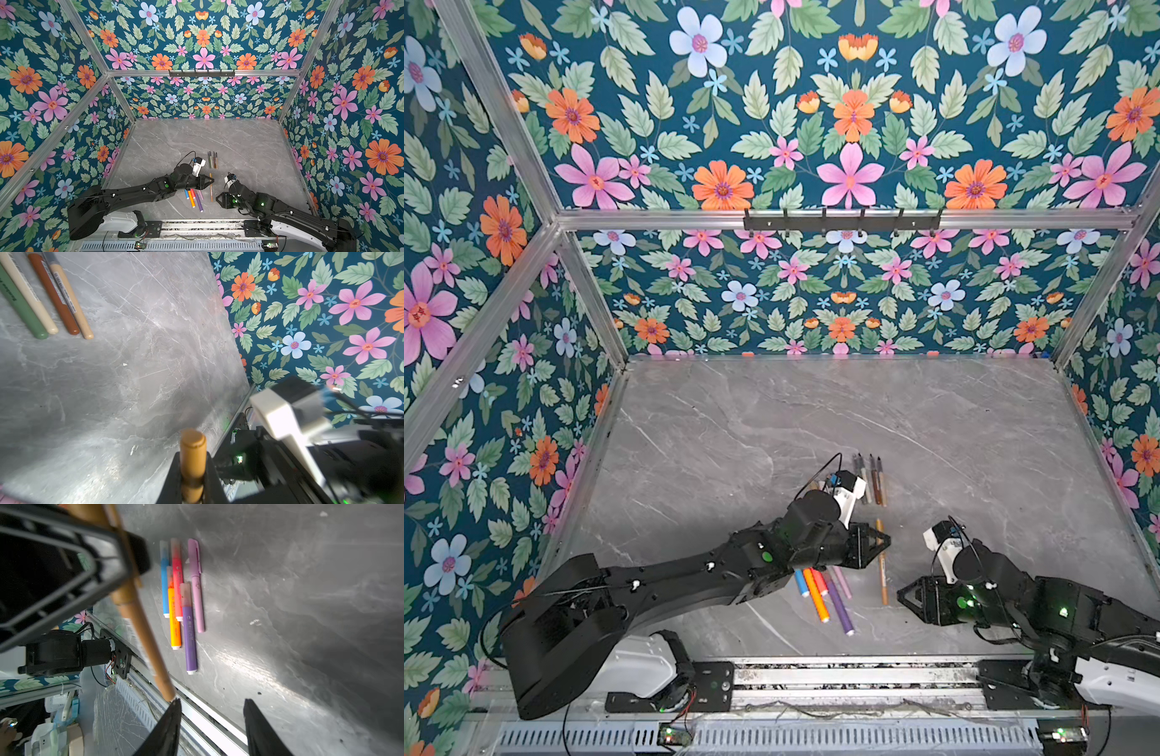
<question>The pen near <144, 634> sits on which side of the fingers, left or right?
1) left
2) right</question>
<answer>1) left</answer>
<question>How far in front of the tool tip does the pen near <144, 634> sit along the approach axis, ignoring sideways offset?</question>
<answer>0.4 inches</answer>
